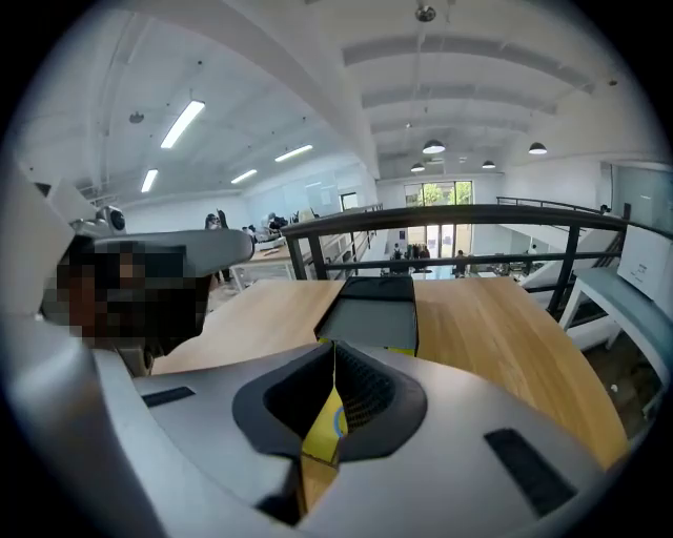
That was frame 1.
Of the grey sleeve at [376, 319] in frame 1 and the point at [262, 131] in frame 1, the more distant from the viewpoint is the point at [262, 131] in frame 1.
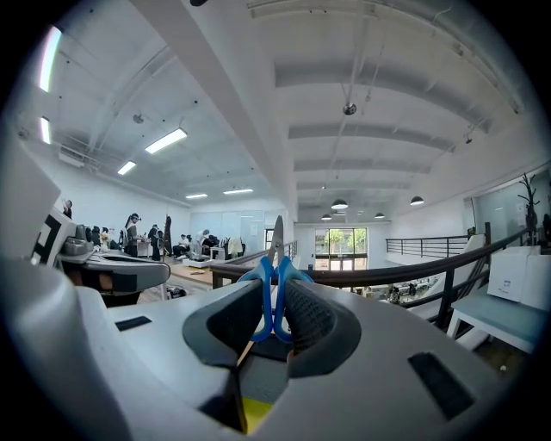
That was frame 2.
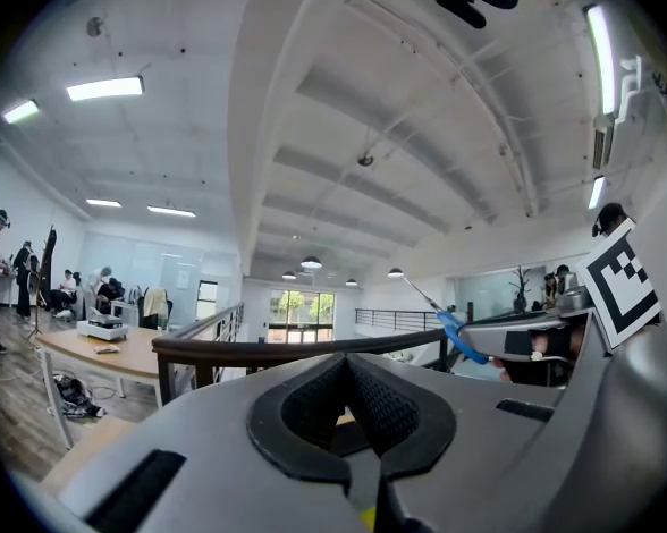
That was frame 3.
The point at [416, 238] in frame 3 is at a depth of 595.8 cm.
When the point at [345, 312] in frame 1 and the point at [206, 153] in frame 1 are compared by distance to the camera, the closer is the point at [345, 312] in frame 1.
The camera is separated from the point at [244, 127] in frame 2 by 105.1 cm.
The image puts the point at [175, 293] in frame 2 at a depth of 178.7 cm.
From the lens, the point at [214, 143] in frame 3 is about 237.2 cm away.
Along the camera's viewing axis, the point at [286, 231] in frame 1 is 77.8 cm out.
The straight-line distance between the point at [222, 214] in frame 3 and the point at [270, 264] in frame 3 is 262.4 cm.
